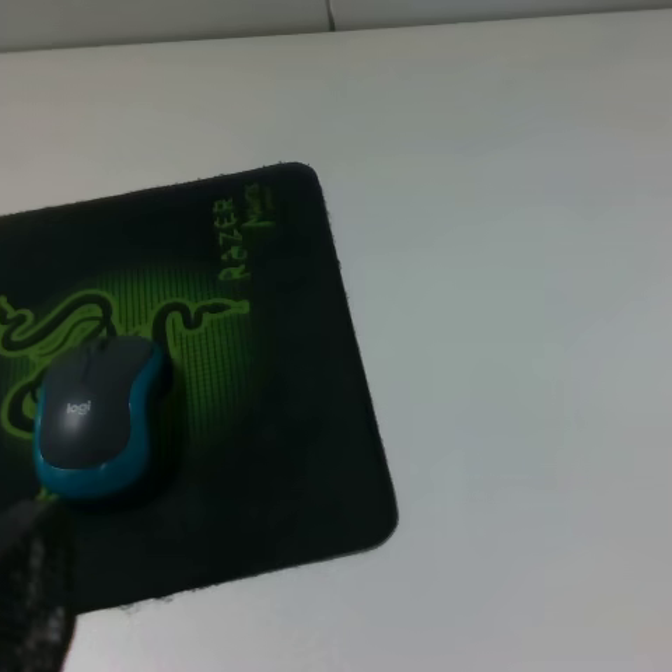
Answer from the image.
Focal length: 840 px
gripper has to go left to reach the mouse near <100, 391>? Answer yes or no. Answer: yes
Please tell me the depth of the mouse near <100, 391> as seen from the camera. [mm] No need to be exact. Reply in plain English. Answer: Measured from the camera, the mouse near <100, 391> is 402mm away.
